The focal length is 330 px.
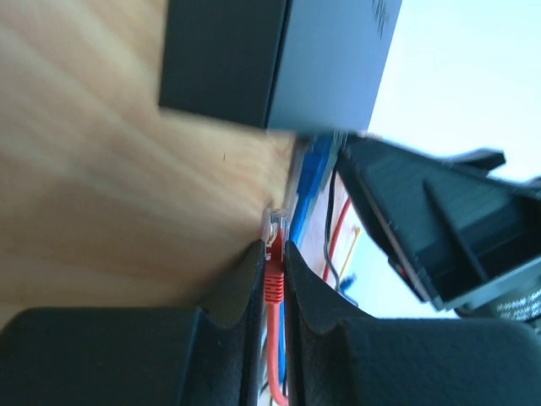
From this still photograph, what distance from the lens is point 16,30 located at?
43 mm

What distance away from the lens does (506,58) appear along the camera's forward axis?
0.440m

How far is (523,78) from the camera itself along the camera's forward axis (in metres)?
0.457

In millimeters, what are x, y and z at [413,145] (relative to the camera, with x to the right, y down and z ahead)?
(295, -129, 706)

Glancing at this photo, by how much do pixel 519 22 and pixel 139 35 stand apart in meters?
0.495

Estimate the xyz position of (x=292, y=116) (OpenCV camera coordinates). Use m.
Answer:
(0.004, -0.020, 0.072)

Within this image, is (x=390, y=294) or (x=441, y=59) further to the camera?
(x=390, y=294)

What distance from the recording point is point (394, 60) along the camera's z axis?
1.666 ft

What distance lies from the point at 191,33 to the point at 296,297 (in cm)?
6.6

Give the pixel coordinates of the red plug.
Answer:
(274, 275)

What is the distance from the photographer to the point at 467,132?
604 millimetres

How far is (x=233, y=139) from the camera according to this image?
105 mm

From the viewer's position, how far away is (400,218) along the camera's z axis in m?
0.142

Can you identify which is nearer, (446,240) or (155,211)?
(155,211)

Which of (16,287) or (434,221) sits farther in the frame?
(434,221)

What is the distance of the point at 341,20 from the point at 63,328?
9.1cm

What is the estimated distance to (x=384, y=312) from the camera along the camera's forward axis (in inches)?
34.80
